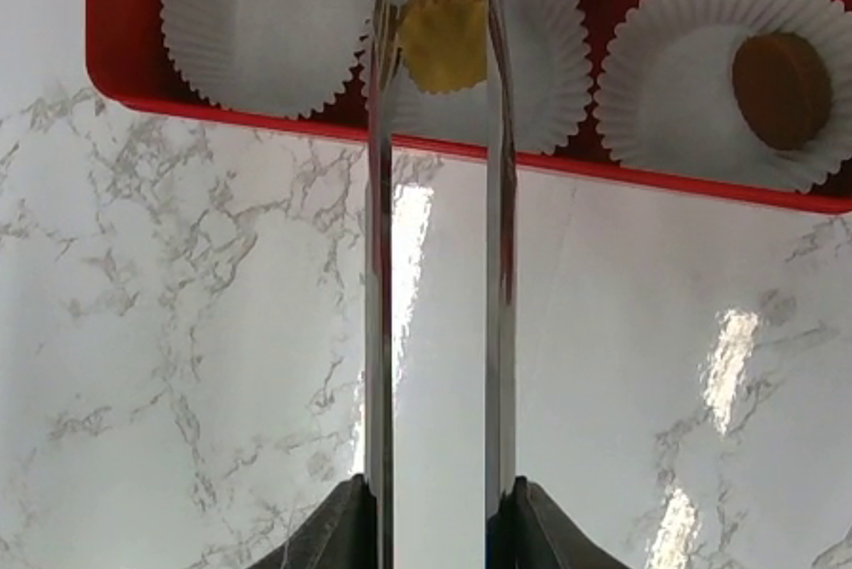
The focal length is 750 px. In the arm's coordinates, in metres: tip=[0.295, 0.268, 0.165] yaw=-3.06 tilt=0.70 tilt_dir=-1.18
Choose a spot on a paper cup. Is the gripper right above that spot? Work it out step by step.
Paper cup: at (542, 59)
Where the gripper would land: (538, 370)
Offset right in the image ≈ 0.003 m
Offset up in the image ≈ 0.110 m
Image right, in the arm's axes = (cos(yaw), sin(yaw)) = (cos(-3.06), sin(-3.06)) = (-0.997, -0.082)
Image up, in the arm's axes = (-sin(yaw), cos(yaw)) = (0.082, -0.997)
Move = offset right · image right + offset up · image up = 0.003 · (-0.997, -0.082) + 0.110 · (0.082, -0.997) = (0.006, -0.110) m
Target = tip + move = (0.295, 0.268) + (0.006, -0.110) = (0.301, 0.158) m
Distance to move = √(0.006² + (-0.110)²) = 0.110 m
Lined up (within 0.02 m)? 0.110 ≥ 0.02, so no
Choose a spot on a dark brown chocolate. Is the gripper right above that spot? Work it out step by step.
Dark brown chocolate: at (780, 90)
Where the gripper would land: (538, 370)
Offset right in the image ≈ 0.078 m
Offset up in the image ≈ 0.096 m
Image right, in the arm's axes = (cos(yaw), sin(yaw)) = (cos(-3.06), sin(-3.06)) = (-0.997, -0.082)
Image up, in the arm's axes = (-sin(yaw), cos(yaw)) = (0.082, -0.997)
Move = offset right · image right + offset up · image up = 0.078 · (-0.997, -0.082) + 0.096 · (0.082, -0.997) = (-0.070, -0.102) m
Target = tip + move = (0.295, 0.268) + (-0.070, -0.102) = (0.225, 0.166) m
Distance to move = √((-0.070)² + (-0.102)²) = 0.124 m
Lined up (within 0.02 m)? 0.124 ≥ 0.02, so no
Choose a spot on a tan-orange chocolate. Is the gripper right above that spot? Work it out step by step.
Tan-orange chocolate: at (444, 39)
Where the gripper would land: (538, 370)
Offset right in the image ≈ -0.005 m
Offset up in the image ≈ 0.094 m
Image right, in the arm's axes = (cos(yaw), sin(yaw)) = (cos(-3.06), sin(-3.06)) = (-0.997, -0.082)
Image up, in the arm's axes = (-sin(yaw), cos(yaw)) = (0.082, -0.997)
Move = offset right · image right + offset up · image up = -0.005 · (-0.997, -0.082) + 0.094 · (0.082, -0.997) = (0.013, -0.093) m
Target = tip + move = (0.295, 0.268) + (0.013, -0.093) = (0.308, 0.175) m
Distance to move = √(0.013² + (-0.093)²) = 0.094 m
Lined up (within 0.02 m)? 0.094 ≥ 0.02, so no
